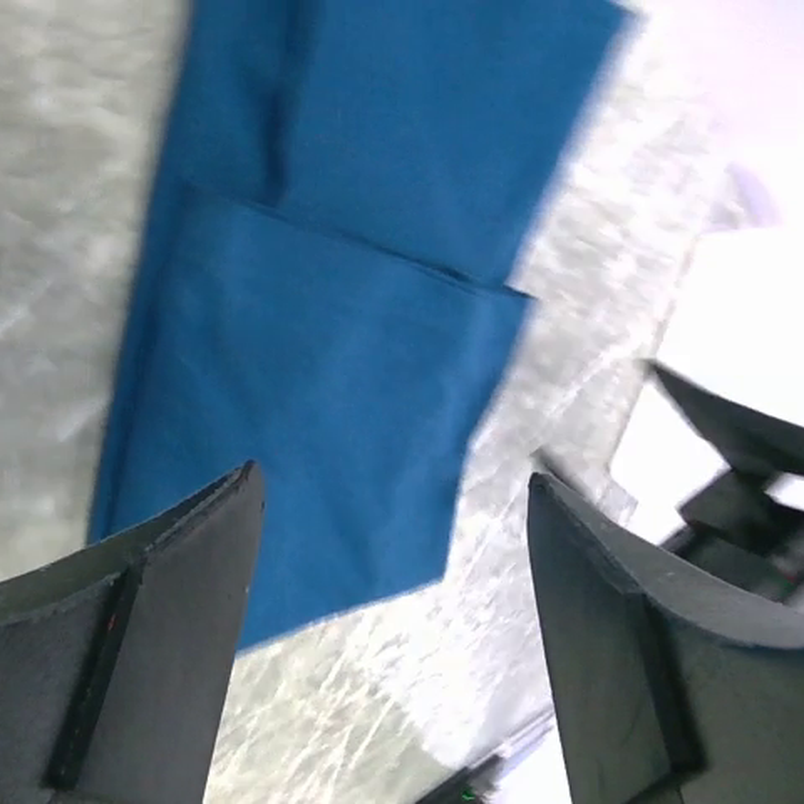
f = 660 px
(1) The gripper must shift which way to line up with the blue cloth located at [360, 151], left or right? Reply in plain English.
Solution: Relative to the end effector, the blue cloth falls on the left.
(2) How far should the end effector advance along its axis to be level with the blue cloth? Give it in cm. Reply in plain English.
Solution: Depth-wise, along the approach, the blue cloth lies in front of the fingers by 18.6 cm.
